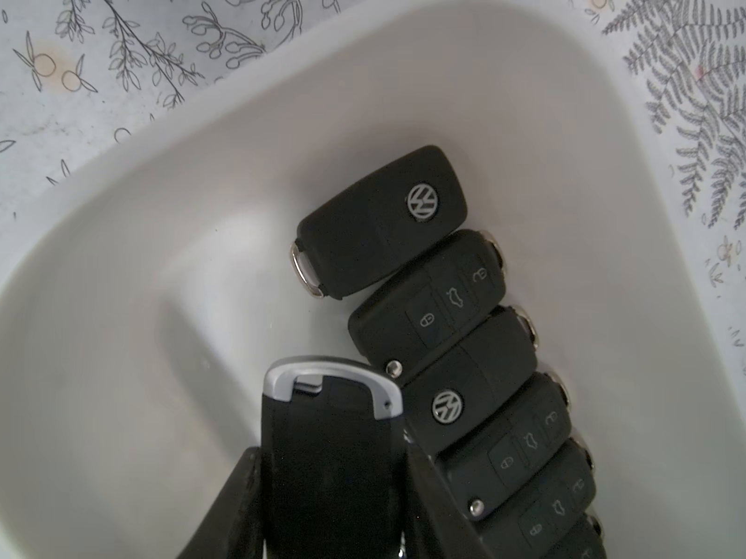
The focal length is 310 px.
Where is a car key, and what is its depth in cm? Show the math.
Location: (399, 210)
Edge pixels: (299, 278), (455, 174)
Size in the image = sqrt((455 - 299)**2 + (278 - 174)**2) = 187 px
Physical size ~ 6.8 cm
Depth = focal length * physical size / size in the image = 310 * 6.8 / 187 = 11.3 cm
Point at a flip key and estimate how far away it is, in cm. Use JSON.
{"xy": [526, 527], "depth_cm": 13.5}
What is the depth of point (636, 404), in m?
0.12
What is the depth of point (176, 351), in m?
0.12
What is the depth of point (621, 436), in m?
0.14
